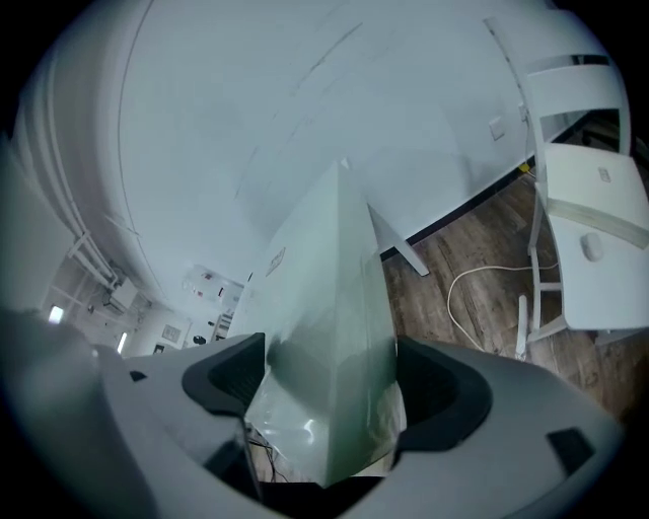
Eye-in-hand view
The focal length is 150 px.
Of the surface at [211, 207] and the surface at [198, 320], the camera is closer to the surface at [211, 207].
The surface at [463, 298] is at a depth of 616mm.
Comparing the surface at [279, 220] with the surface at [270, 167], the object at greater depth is the surface at [279, 220].
